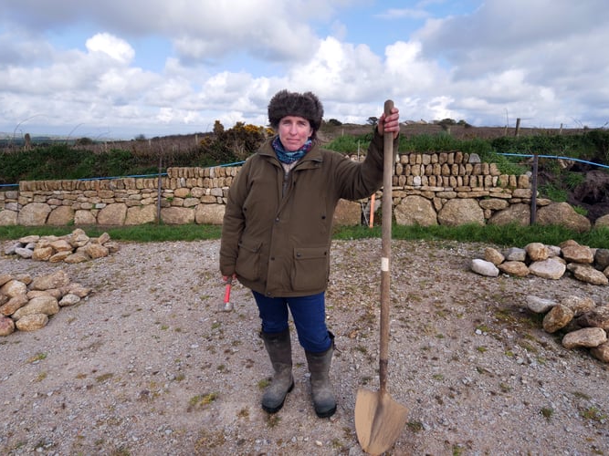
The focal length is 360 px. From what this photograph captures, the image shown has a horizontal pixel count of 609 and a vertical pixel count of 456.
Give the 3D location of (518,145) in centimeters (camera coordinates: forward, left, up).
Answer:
(823, -504, 195)

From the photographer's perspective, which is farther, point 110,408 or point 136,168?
point 136,168

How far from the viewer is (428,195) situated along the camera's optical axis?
805 centimetres

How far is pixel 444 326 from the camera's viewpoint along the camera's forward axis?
12.4 feet

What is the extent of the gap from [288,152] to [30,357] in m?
3.32

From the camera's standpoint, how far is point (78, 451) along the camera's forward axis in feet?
7.97

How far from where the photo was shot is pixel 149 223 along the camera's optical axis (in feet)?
31.9

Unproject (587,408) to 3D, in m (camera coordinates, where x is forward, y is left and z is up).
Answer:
(2.59, -2.12, -1.35)

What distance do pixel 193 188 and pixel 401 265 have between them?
6.32 meters

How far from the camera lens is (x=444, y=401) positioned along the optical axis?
271 centimetres

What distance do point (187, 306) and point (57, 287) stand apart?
1.86 metres

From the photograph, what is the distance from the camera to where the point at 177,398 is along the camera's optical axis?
2883 mm

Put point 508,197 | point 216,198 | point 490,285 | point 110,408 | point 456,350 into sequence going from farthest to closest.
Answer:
point 216,198
point 508,197
point 490,285
point 456,350
point 110,408

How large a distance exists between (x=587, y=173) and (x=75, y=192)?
12.8 metres

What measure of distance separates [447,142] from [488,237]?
294cm

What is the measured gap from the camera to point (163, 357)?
3465mm

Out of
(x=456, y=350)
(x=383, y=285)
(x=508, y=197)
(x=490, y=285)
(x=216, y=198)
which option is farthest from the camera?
(x=216, y=198)

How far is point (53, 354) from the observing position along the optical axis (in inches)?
141

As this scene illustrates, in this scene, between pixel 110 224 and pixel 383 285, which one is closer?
pixel 383 285

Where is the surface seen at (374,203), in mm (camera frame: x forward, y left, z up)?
(8299, -1650, 567)

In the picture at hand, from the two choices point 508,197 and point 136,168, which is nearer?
point 508,197

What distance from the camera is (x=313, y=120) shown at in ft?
7.66

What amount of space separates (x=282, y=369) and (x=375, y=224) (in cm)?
575
